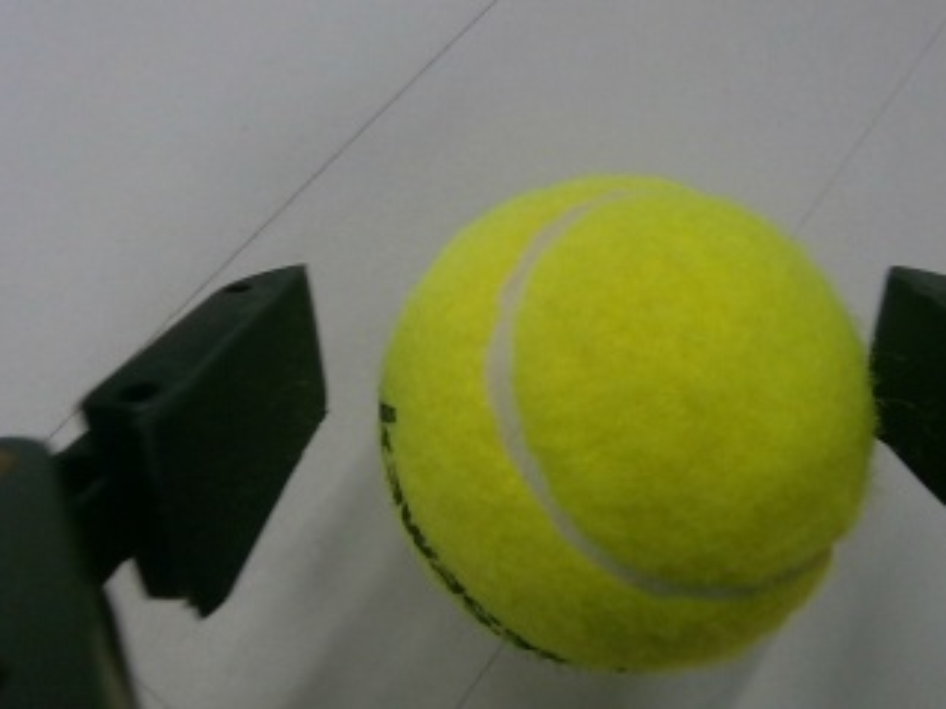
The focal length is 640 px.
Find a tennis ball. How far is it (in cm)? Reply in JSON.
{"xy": [628, 412], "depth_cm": 6.0}
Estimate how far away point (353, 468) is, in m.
0.116
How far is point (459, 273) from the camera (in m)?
0.072
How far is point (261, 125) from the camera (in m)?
0.139
